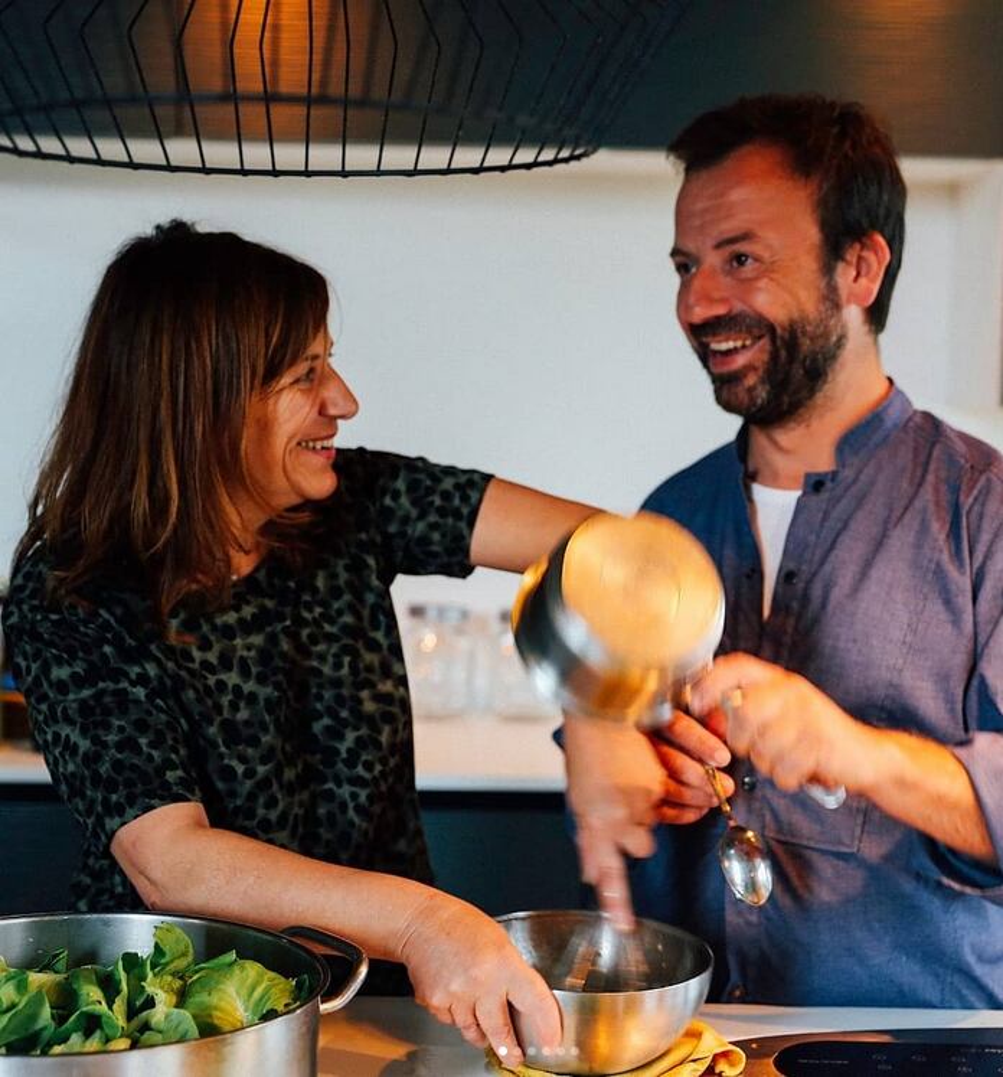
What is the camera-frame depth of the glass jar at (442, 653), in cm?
319.7
